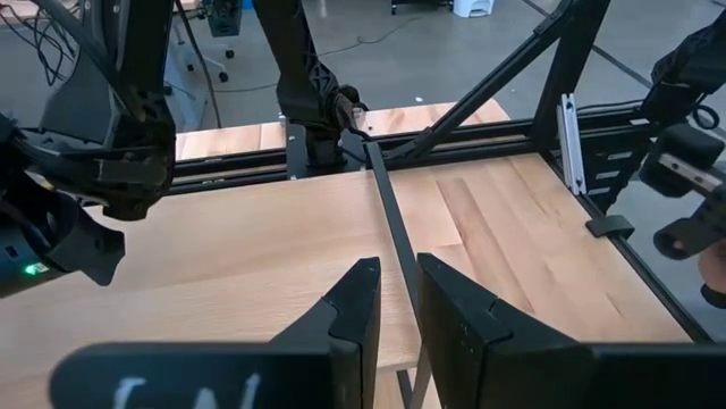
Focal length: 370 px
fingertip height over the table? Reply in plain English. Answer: The drop is 14.7 centimeters.
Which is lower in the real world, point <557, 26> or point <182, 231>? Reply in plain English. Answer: It's point <182, 231>.
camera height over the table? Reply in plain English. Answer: It's 23.9 centimeters up.
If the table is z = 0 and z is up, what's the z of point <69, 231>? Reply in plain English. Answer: Its height is 8.6 centimeters.
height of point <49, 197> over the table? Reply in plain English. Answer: It's 10.0 centimeters up.
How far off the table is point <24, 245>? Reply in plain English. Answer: Its height is 9.2 centimeters.
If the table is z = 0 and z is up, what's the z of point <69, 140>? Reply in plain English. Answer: Its height is 11.9 centimeters.
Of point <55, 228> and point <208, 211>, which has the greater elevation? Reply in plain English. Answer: Point <55, 228> is higher.
